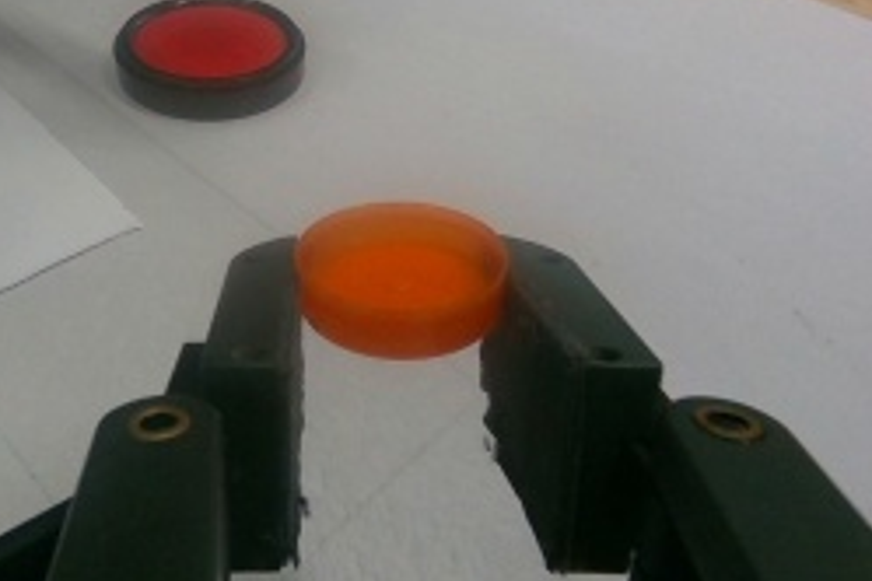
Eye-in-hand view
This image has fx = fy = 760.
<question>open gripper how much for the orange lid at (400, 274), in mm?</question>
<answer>22 mm</answer>
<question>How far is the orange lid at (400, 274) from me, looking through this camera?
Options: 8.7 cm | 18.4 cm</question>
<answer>8.7 cm</answer>
